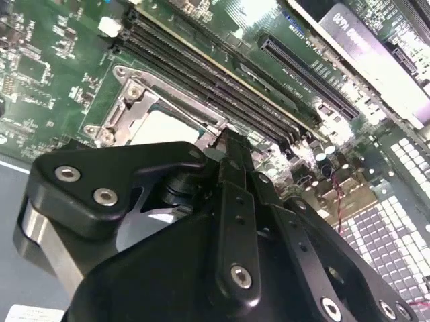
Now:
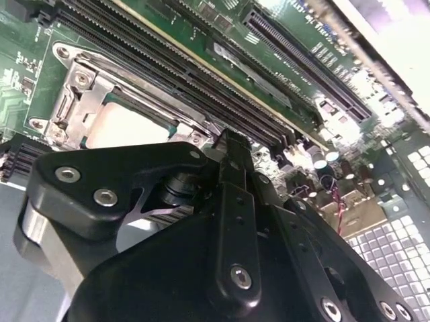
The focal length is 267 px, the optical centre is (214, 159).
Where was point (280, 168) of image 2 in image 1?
[289, 160]
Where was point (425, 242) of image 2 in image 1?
[408, 215]
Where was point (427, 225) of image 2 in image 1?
[409, 202]
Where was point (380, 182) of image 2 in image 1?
[370, 171]
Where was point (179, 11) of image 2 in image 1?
[214, 40]
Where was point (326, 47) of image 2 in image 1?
[321, 64]
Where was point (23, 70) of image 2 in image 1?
[87, 87]
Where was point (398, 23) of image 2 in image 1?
[366, 54]
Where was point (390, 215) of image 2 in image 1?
[379, 197]
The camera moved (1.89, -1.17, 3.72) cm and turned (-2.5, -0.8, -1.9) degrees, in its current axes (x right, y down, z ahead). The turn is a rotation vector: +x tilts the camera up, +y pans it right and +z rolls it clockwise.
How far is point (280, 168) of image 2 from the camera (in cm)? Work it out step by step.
In image 1: (289, 160)
Lens distortion: small
Corrected for the turn = (289, 160) rotated by (2.5, 0.8, 1.9) degrees = (293, 151)
Disparity in y = 151 − 168 = -17 px
Pixels from centre = 151 − 159 = -8 px
Depth = (focal length × move down − pixels from centre × move ahead) ÷ disparity = (267 × (-1.17) − (-8) × 3.72) ÷ (-17) = (-312.39 − (-29.76)) ÷ (-17) = -282.63 ÷ (-17) = 16.6 cm
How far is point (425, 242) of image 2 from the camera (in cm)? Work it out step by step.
In image 1: (408, 215)
Lens distortion: small
Corrected for the turn = (408, 215) rotated by (2.5, 0.8, 1.9) degrees = (410, 210)
Disparity in y = 210 − 242 = -32 px
Pixels from centre = 210 − 159 = 51 px
Depth = (focal length × move down − pixels from centre × move ahead) ÷ disparity = (267 × (-1.17) − 51 × 3.72) ÷ (-32) = (-312.39 − 189.72) ÷ (-32) = -502.11 ÷ (-32) = 15.7 cm
